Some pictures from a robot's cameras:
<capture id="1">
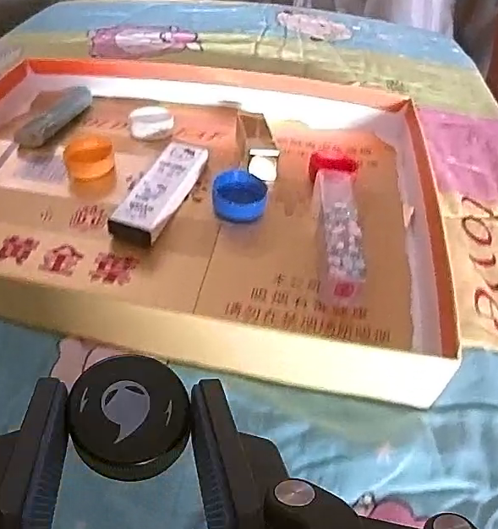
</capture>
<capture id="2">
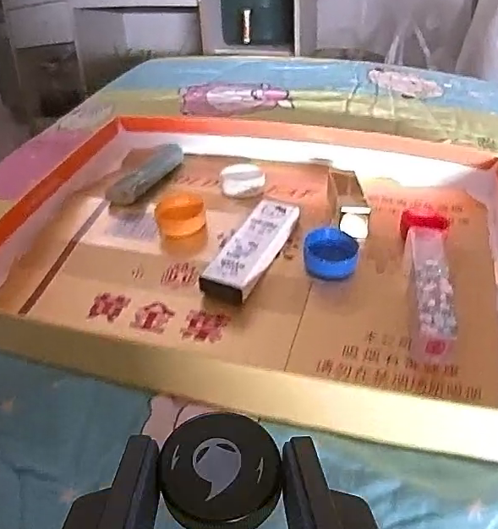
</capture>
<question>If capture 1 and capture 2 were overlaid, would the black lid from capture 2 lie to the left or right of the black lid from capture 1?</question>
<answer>right</answer>
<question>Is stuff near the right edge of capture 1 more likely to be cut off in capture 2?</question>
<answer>yes</answer>
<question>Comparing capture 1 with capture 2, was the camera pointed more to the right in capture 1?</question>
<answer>yes</answer>
